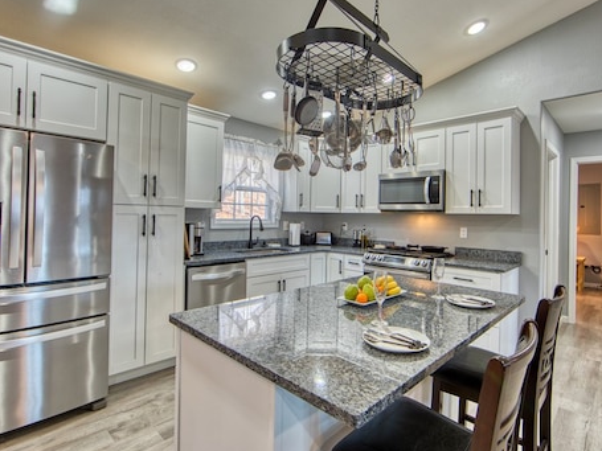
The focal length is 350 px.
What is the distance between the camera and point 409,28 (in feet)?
9.71

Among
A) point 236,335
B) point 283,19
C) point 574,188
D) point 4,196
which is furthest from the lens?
point 574,188

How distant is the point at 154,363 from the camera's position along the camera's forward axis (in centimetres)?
301

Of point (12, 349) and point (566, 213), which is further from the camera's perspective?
point (566, 213)

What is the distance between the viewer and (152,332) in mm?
2952

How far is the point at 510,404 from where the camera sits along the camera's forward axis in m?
0.88

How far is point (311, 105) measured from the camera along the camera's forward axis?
163 centimetres

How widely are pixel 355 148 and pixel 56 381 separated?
7.74ft

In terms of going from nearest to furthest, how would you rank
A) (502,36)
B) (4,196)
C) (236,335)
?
(236,335), (4,196), (502,36)

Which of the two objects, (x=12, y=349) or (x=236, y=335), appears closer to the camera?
(x=236, y=335)

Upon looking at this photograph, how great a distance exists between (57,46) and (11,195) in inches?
50.7

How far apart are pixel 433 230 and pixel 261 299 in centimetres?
284

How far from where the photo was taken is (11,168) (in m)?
2.09

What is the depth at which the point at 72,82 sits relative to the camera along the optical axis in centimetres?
240

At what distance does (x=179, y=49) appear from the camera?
288 cm

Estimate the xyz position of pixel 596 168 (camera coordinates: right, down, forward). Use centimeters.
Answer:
(567, -110, 656)

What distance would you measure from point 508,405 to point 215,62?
323 cm

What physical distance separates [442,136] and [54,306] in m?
3.65

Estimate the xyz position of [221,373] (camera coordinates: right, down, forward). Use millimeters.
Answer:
(-289, 540, 1325)

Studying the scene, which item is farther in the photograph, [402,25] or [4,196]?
[402,25]

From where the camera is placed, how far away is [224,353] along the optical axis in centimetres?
127

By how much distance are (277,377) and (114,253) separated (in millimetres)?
2146

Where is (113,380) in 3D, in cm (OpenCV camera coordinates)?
(-145, 119, 282)
